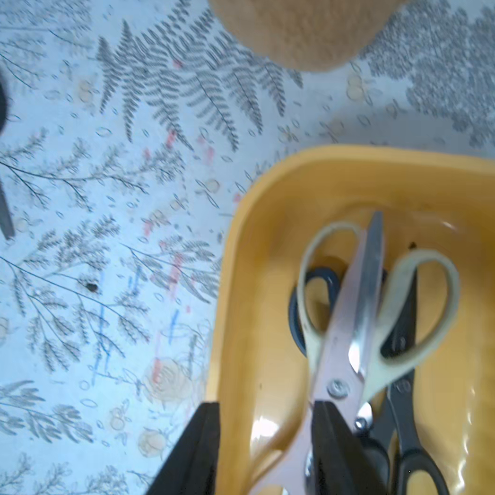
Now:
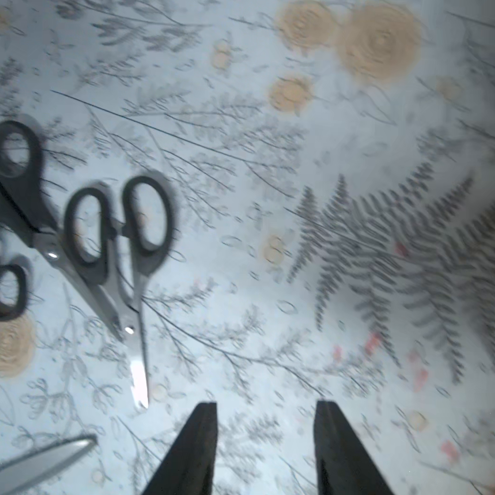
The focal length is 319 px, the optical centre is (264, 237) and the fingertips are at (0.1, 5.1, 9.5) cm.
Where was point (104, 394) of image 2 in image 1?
out of view
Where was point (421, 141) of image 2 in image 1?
out of view
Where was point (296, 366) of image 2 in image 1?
[119, 173]
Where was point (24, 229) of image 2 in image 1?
out of view
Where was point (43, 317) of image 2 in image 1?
out of view
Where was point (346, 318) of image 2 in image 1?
[148, 126]
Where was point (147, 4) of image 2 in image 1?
out of view
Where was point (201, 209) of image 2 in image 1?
[24, 77]
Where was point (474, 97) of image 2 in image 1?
out of view
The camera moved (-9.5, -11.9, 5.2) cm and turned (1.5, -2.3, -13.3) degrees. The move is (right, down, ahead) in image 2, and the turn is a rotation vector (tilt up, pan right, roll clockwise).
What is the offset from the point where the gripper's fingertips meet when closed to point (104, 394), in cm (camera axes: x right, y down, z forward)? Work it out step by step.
In image 1: out of view, so can't triangulate
Depth by eye ≈ 17.7 cm
Right of the camera ≈ -8.9 cm
Down from the camera ≈ 8.1 cm
From the fingertips = (right, down, depth) - fingertips = (-8.9, 8.1, 17.7) - (0.1, 5.1, 9.5) = (-9.0, 3.0, 8.2) cm
Would closing now pinch that exact spot? no
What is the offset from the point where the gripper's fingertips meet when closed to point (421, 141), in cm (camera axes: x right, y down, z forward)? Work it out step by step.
In image 1: out of view, so can't triangulate
Depth by eye ≈ 17.0 cm
Right of the camera ≈ 8.4 cm
Down from the camera ≈ -4.8 cm
From the fingertips = (right, down, depth) - fingertips = (8.4, -4.8, 17.0) - (0.1, 5.1, 9.5) = (8.3, -9.9, 7.5) cm
Would closing now pinch that exact spot? no
